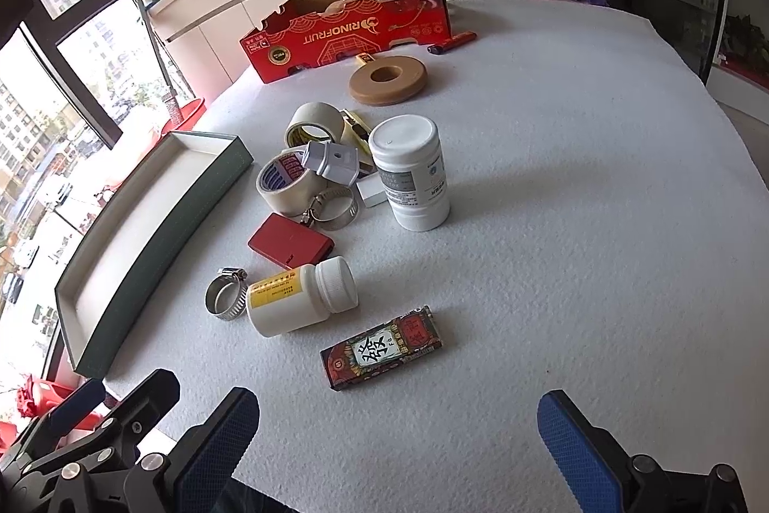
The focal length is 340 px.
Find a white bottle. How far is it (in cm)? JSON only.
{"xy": [303, 296], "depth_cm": 18.1}
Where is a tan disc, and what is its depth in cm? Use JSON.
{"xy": [388, 79], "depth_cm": 31.4}
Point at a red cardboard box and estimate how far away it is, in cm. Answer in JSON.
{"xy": [297, 37], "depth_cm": 34.9}
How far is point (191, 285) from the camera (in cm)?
25.5
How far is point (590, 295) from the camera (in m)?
0.176
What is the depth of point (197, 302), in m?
0.244
